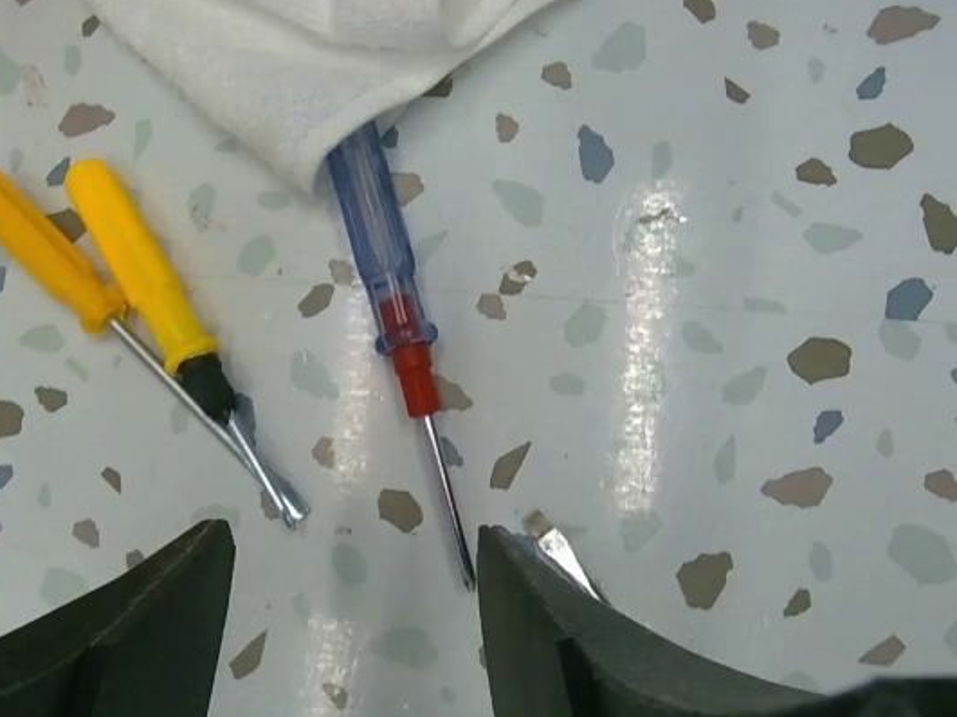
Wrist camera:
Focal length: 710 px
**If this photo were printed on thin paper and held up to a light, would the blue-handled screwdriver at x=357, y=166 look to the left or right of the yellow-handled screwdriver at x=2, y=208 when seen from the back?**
Left

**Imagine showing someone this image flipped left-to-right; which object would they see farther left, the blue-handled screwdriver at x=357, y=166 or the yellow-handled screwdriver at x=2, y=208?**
The blue-handled screwdriver

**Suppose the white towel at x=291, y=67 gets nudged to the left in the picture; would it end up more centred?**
No

